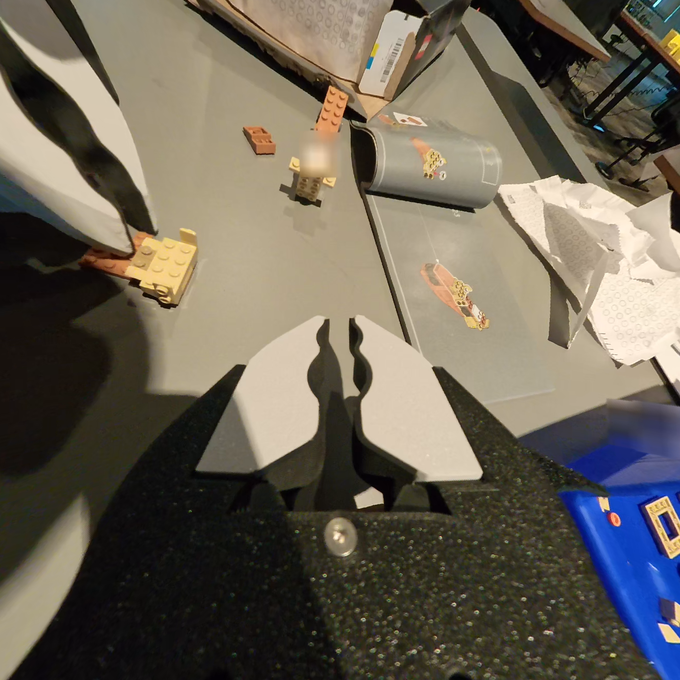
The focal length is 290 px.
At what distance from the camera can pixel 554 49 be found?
1.903 metres

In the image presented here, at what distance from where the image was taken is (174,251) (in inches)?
5.89

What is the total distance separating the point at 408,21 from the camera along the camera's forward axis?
0.258 meters

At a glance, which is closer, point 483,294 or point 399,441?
point 399,441

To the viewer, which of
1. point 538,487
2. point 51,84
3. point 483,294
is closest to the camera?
point 538,487

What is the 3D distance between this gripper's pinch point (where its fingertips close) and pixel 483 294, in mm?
161

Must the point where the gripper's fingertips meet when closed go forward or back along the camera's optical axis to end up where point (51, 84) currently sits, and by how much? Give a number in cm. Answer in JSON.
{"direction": "back", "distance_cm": 3.0}

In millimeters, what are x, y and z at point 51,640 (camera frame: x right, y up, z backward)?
(-42, -44, -42)

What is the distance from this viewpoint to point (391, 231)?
0.763 ft

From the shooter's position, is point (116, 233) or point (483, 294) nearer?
point (116, 233)

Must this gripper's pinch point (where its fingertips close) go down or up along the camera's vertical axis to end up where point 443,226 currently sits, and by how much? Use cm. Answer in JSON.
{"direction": "up", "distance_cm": 9.5}

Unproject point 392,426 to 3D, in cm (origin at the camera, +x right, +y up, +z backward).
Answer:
(1.4, -2.3, -7.5)

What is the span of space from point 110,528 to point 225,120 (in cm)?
27.0

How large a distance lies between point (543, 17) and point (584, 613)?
2595 mm

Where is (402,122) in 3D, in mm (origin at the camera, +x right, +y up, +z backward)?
(67, 231, -304)

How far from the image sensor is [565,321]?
0.910ft

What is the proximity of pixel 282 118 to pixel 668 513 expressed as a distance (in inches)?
17.22

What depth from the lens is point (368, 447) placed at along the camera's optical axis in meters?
0.069

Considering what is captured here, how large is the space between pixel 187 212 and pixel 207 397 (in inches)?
5.79

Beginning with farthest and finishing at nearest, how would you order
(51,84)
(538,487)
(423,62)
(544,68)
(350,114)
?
(544,68) > (423,62) > (350,114) > (51,84) > (538,487)

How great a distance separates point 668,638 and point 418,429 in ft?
0.839

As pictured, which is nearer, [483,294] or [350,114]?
[483,294]

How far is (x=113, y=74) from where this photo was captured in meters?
0.200

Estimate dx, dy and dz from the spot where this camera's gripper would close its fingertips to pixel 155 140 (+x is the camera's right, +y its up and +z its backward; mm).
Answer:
(-123, 124, -47)

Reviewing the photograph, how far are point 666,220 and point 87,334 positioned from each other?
46.6 centimetres

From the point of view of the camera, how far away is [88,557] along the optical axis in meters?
0.050

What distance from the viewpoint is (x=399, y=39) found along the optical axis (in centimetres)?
27.0
